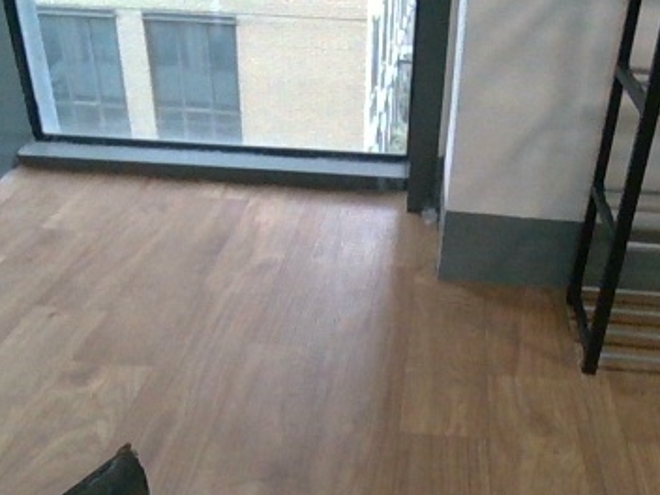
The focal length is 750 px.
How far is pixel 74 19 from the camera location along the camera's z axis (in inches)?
63.13

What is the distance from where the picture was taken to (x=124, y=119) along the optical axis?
1.67 metres

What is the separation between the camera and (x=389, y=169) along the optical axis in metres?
1.49

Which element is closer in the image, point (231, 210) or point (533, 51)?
point (533, 51)

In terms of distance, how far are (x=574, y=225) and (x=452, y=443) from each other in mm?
395

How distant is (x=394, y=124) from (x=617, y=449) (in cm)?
89.5

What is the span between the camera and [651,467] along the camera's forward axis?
76.8 cm

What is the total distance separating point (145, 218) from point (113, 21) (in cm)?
45.1

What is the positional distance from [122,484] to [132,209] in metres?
1.40

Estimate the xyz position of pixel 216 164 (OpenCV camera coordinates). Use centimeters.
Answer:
(-22.8, -16.6, 156.4)

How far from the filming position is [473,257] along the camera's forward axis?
109.7cm

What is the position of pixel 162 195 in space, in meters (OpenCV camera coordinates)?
(-0.324, -0.097, 1.497)

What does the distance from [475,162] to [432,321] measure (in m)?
0.23

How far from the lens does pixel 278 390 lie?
91.5 cm

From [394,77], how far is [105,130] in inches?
25.39

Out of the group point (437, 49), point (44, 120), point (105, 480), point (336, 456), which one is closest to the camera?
point (105, 480)

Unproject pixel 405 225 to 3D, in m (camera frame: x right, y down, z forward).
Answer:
(0.137, -0.037, 1.341)

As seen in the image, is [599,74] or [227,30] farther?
[227,30]

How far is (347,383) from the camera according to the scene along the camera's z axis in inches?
36.23

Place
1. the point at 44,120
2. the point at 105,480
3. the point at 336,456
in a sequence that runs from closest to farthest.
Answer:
the point at 105,480 → the point at 336,456 → the point at 44,120

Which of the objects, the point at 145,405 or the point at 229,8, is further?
the point at 229,8

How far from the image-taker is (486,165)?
1016mm

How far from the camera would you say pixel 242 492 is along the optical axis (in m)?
0.76
